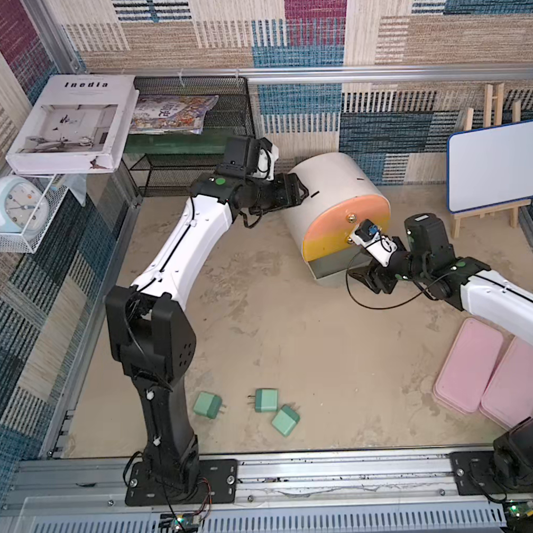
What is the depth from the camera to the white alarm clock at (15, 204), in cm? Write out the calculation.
Opposite edges: (15, 176), (15, 233)
True size: about 9.5 cm
Size in the image = 233 - 176 = 57 px
Focal length: about 400 px
Distance from the camera = focal length * true size / size in the image = 400 * 9.5 / 57 = 66.7 cm
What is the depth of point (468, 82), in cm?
100.8
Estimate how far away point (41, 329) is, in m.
0.841
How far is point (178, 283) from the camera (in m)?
0.516
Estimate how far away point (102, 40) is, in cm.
89.9
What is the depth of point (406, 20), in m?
0.882
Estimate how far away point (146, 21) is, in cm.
86.8
